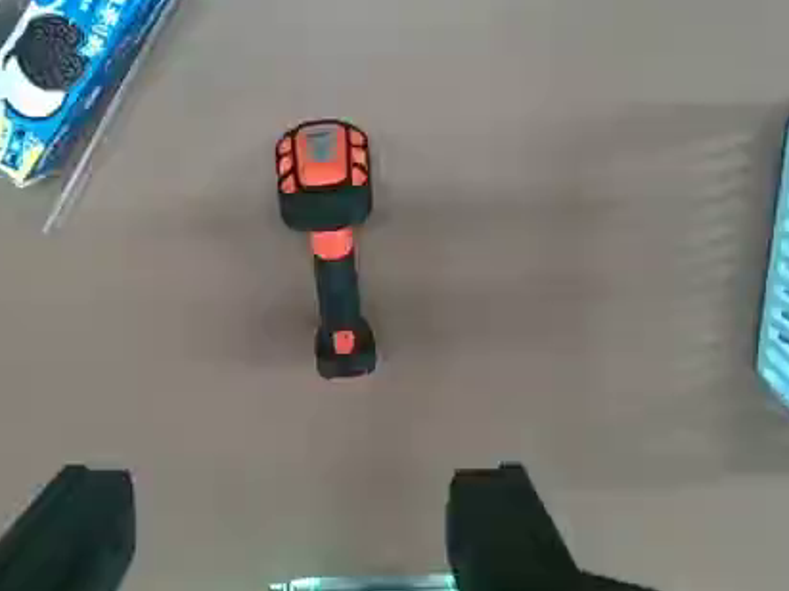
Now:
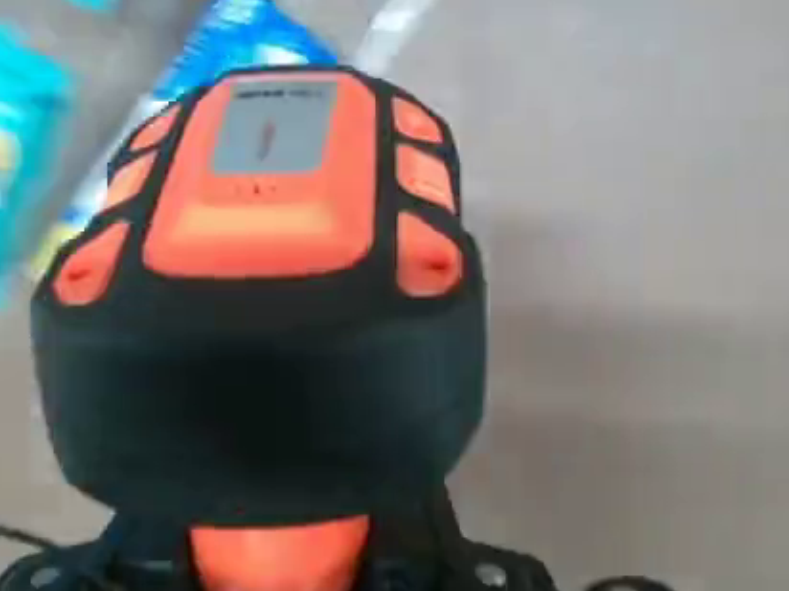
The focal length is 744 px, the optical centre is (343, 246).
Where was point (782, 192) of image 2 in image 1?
[460, 56]
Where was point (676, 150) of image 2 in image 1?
[397, 30]
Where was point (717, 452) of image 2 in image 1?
[429, 223]
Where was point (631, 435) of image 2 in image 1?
[378, 217]
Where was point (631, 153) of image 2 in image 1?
[368, 33]
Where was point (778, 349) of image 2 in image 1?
[461, 155]
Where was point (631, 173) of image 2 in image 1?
[369, 46]
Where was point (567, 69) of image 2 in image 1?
out of view
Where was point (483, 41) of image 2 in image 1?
out of view
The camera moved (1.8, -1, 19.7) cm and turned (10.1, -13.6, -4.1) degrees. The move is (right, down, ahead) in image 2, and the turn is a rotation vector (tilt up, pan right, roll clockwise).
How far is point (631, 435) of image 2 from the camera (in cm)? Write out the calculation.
Same point in image 1: (378, 217)
Lens distortion: small
Corrected for the turn = (378, 217) rotated by (-10.1, 13.6, 4.1) degrees = (559, 360)
Shift in y = 360 − 435 = -75 px
Pixels from centre = 360 − 246 = 114 px
Depth = (focal length × move down − pixels from centre × move ahead) / shift = (744 × (-1) − 114 × 19.7) / (-75) = (-744 − 2245.8) / (-75) = -2989.8 / (-75) = 39.9 cm
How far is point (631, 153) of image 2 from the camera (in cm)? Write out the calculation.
Same point in image 1: (368, 33)
Lens distortion: small
Corrected for the turn = (368, 33) rotated by (-10.1, 13.6, 4.1) degrees = (557, 173)
Shift in x = 557 − 631 = -74 px
Pixels from centre = 557 − 343 = 214 px
Depth = (focal length × move right − pixels from centre × move ahead) / shift = (744 × 1.8 − 214 × 19.7) / (-74) = (1339.2 − 4215.8) / (-74) = -2876.6 / (-74) = 38.9 cm
